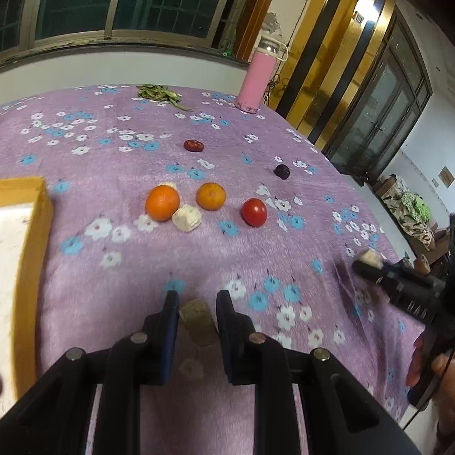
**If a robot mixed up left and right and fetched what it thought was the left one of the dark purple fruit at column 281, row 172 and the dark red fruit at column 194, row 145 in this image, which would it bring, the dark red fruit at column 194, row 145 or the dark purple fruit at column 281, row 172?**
the dark purple fruit

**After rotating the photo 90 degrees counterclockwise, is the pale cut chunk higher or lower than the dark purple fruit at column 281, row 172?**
lower

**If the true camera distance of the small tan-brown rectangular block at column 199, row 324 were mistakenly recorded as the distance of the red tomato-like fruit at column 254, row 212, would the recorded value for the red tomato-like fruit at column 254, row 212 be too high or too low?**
too low

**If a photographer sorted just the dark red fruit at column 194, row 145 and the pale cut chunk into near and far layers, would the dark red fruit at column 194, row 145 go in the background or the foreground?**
the background

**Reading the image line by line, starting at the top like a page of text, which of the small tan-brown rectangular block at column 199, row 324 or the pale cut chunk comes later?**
the small tan-brown rectangular block

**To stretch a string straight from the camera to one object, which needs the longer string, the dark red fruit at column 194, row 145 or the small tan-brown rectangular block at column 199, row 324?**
the dark red fruit

